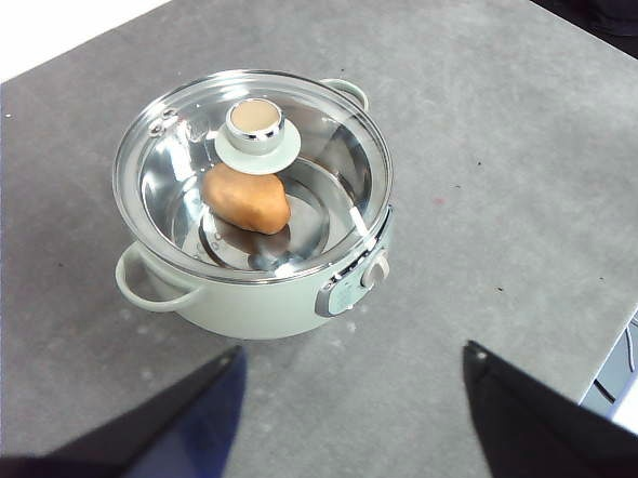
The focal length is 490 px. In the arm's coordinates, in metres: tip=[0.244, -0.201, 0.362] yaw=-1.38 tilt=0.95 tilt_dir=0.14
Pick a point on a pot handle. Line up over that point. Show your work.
Pot handle: at (133, 254)
Where the gripper would land: below the picture
Error right in the picture ≈ -0.166 m
Error up in the picture ≈ 0.177 m
Picture right, in the arm's axes = (cos(yaw), sin(yaw)) = (cos(-1.38), sin(-1.38)) = (0.190, -0.982)
Picture up, in the arm's axes = (-sin(yaw), cos(yaw)) = (0.982, 0.190)
Move = error right · picture right + error up · picture up = -0.166 · (0.190, -0.982) + 0.177 · (0.982, 0.190) = (0.142, 0.197) m
Target = tip + move = (0.244, -0.201) + (0.142, 0.197) = (0.386, -0.004) m
Distance to move = √(0.142² + 0.197²) = 0.243 m
Lined up to begin with (within 0.02 m)? 0.243 ≥ 0.02, so no
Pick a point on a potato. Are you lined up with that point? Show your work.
Potato: at (251, 202)
Where the gripper would land: below the picture
Error right in the picture ≈ -0.084 m
Error up in the picture ≈ 0.260 m
Picture right, in the arm's axes = (cos(yaw), sin(yaw)) = (cos(-1.38), sin(-1.38)) = (0.190, -0.982)
Picture up, in the arm's axes = (-sin(yaw), cos(yaw)) = (0.982, 0.190)
Move = error right · picture right + error up · picture up = -0.084 · (0.190, -0.982) + 0.260 · (0.982, 0.190) = (0.239, 0.132) m
Target = tip + move = (0.244, -0.201) + (0.239, 0.132) = (0.483, -0.069) m
Distance to move = √(0.239² + 0.132²) = 0.273 m
Lined up (within 0.02 m)? 0.273 ≥ 0.02, so no
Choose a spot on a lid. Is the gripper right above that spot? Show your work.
Lid: at (261, 121)
Where the gripper would land: below the picture
Error right in the picture ≈ -0.064 m
Error up in the picture ≈ 0.255 m
Picture right, in the arm's axes = (cos(yaw), sin(yaw)) = (cos(-1.38), sin(-1.38)) = (0.190, -0.982)
Picture up, in the arm's axes = (-sin(yaw), cos(yaw)) = (0.982, 0.190)
Move = error right · picture right + error up · picture up = -0.064 · (0.190, -0.982) + 0.255 · (0.982, 0.190) = (0.238, 0.111) m
Target = tip + move = (0.244, -0.201) + (0.238, 0.111) = (0.482, -0.090) m
Distance to move = √(0.238² + 0.111²) = 0.263 m
Lined up (within 0.02 m)? 0.263 ≥ 0.02, so no
